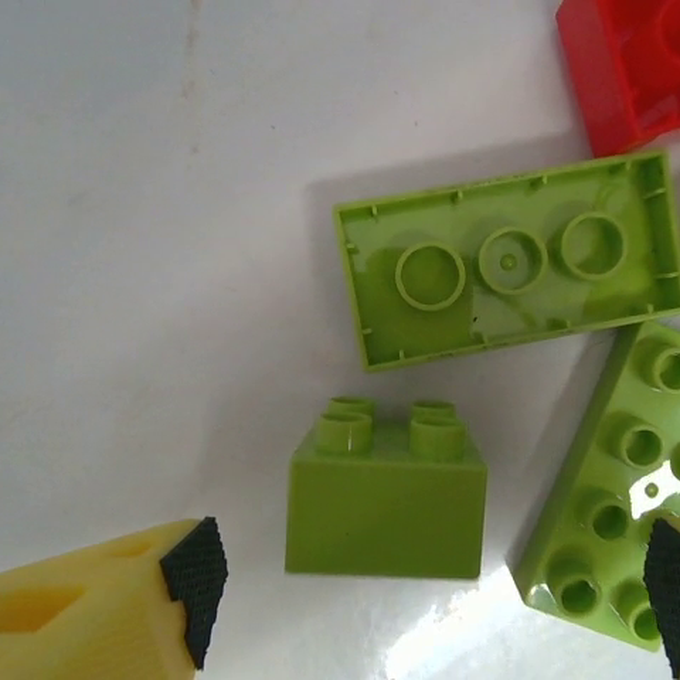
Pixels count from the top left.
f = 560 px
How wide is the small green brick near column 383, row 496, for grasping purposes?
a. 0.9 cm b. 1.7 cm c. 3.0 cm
c. 3.0 cm

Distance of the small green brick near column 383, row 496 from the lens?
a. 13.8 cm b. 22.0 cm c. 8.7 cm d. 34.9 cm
c. 8.7 cm

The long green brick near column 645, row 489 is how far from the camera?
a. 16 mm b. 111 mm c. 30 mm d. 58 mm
b. 111 mm

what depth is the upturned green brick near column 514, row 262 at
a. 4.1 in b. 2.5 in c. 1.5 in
a. 4.1 in

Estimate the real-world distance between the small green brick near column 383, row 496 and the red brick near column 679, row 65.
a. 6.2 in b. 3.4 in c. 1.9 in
b. 3.4 in

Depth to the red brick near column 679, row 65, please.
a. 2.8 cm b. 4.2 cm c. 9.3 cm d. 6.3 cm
c. 9.3 cm

